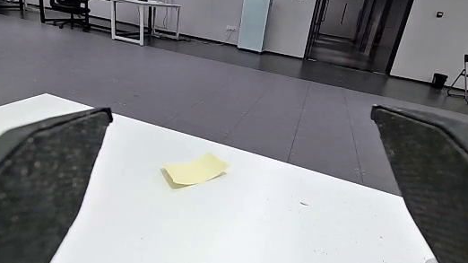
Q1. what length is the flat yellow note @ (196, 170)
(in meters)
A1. 0.102

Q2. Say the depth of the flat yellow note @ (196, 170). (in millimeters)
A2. 450

